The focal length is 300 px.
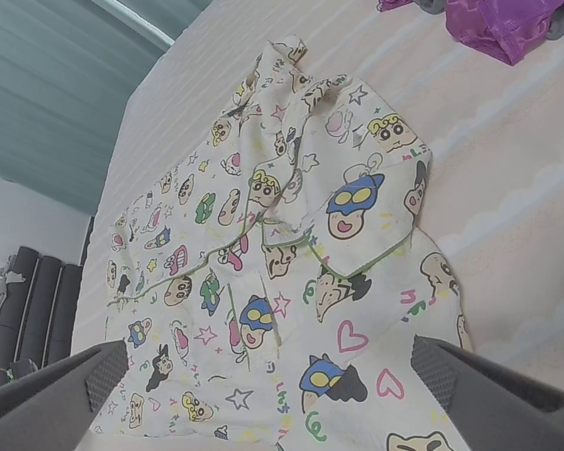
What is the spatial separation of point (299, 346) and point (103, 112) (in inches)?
80.33

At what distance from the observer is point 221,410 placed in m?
0.262

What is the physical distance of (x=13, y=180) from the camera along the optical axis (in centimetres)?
183.4

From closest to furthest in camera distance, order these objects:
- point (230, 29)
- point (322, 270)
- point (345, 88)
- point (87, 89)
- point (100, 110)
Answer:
point (322, 270), point (345, 88), point (230, 29), point (87, 89), point (100, 110)

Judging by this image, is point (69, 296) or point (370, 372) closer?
point (370, 372)

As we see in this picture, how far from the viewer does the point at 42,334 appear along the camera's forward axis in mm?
1556

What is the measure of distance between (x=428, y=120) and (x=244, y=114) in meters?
0.254

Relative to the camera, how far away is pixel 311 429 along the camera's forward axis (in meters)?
0.199

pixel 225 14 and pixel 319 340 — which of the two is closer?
pixel 319 340

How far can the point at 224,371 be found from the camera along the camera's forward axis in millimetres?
276

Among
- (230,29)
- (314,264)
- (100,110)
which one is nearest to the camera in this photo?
(314,264)

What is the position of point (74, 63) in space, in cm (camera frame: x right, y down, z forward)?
(-120.8, -92.3, 136.8)

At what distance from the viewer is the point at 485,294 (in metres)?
0.172

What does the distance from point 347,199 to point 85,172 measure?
2.427 meters

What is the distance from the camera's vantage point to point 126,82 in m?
1.563

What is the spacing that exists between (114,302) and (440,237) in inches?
21.06

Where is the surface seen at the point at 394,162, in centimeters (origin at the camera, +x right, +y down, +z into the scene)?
(9.7, -5.3, 24.8)

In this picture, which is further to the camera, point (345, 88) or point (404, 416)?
point (345, 88)

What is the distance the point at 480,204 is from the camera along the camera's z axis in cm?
19.2

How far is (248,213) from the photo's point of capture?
12.93 inches

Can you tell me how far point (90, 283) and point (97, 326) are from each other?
169 millimetres

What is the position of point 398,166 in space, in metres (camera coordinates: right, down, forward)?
(0.086, -0.042, 0.212)

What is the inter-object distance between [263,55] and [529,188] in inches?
13.90
